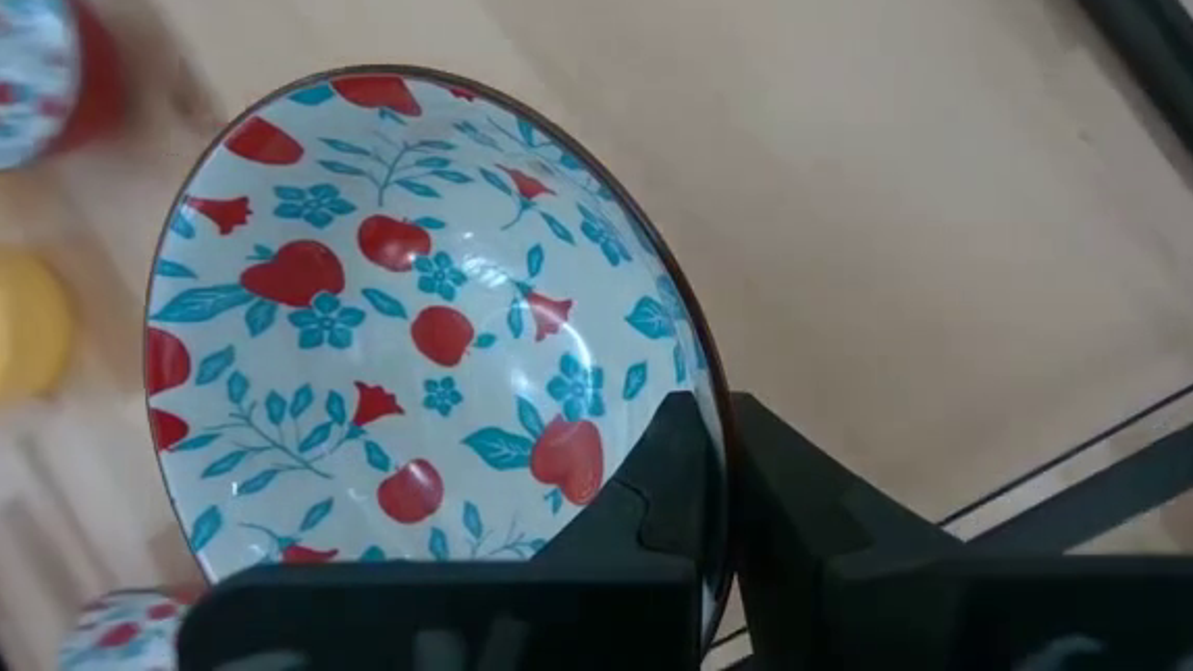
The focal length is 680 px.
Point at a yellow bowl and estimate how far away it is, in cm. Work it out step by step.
Position in the image: (23, 298)
Opposite edges: (25, 252), (25, 397)
Span in the image = 397 - 252 = 145 px
Physical span ≈ 8.6 cm
Depth = focal length · physical span / span in the image = 680 · 8.6 / 145 = 40.3 cm
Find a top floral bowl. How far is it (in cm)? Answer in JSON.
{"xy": [429, 335], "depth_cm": 15.3}
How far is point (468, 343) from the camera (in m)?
0.152
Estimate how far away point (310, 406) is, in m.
0.151
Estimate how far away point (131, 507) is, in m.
0.411
